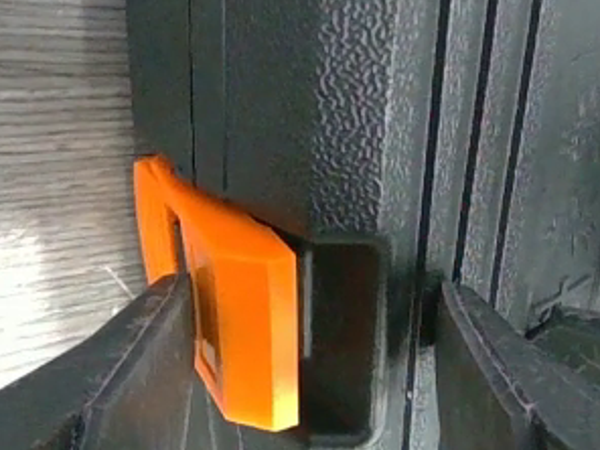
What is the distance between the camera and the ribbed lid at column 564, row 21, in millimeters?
136 millimeters
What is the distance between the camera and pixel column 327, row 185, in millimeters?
123 millimeters
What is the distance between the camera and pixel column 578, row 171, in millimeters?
159 millimeters
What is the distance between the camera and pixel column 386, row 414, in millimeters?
147 millimeters
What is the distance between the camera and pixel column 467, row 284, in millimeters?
146 millimeters
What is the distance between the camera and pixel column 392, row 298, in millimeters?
134 millimeters
